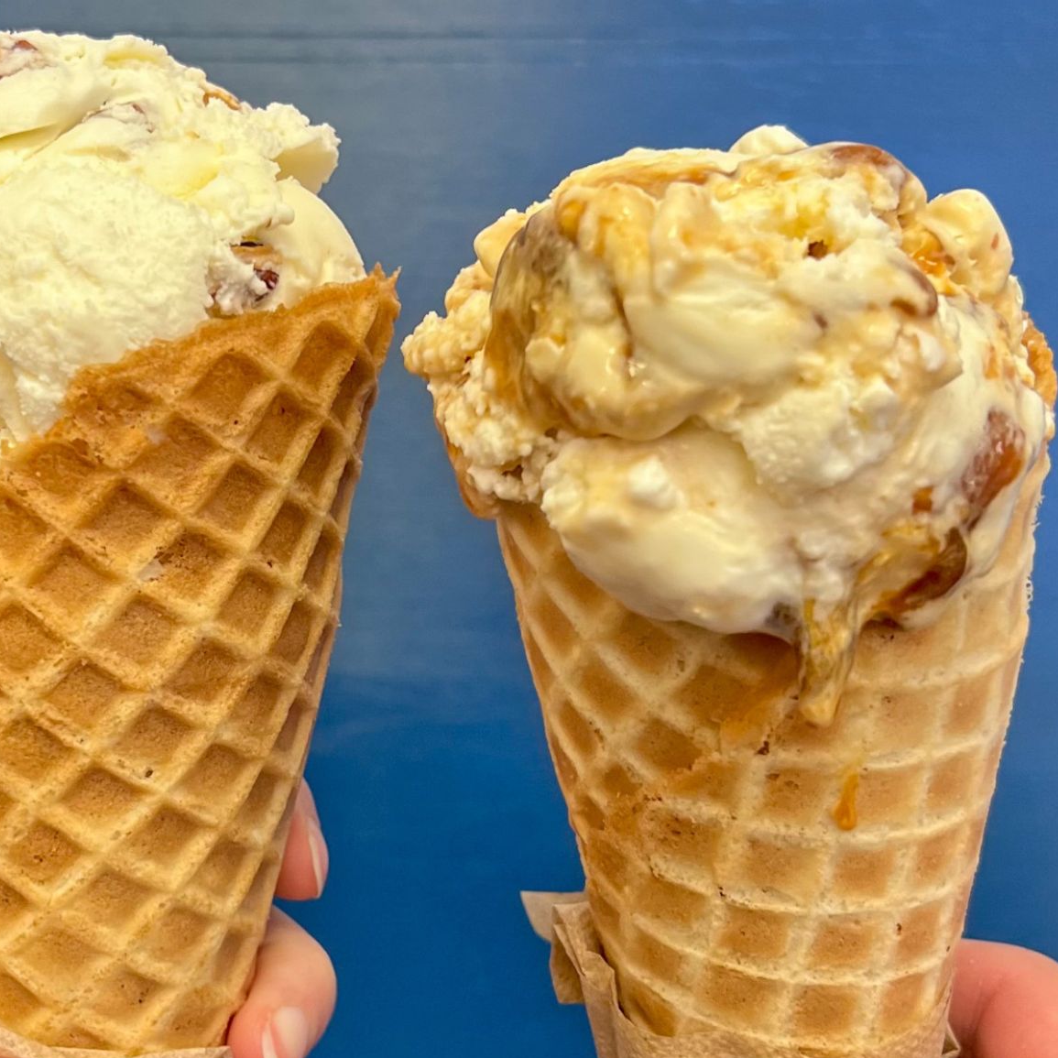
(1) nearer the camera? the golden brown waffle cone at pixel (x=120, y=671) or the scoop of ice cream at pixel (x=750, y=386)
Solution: Going with the scoop of ice cream.
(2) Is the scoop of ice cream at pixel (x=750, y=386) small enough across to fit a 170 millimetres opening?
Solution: Yes.
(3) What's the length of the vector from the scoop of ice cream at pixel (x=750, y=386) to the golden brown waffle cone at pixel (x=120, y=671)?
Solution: Looks like 93 millimetres.
